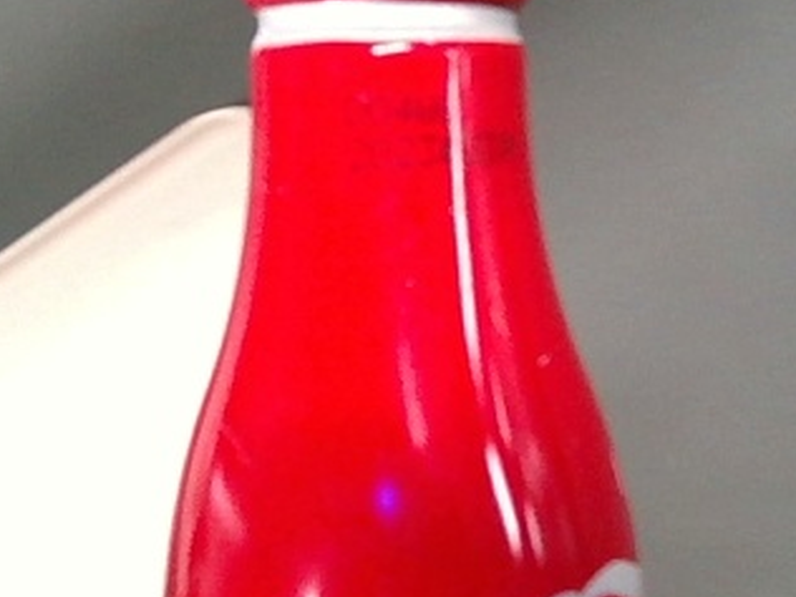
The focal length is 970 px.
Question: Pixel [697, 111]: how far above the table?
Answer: 0.0 centimetres.

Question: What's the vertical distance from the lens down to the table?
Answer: 40.3 centimetres.

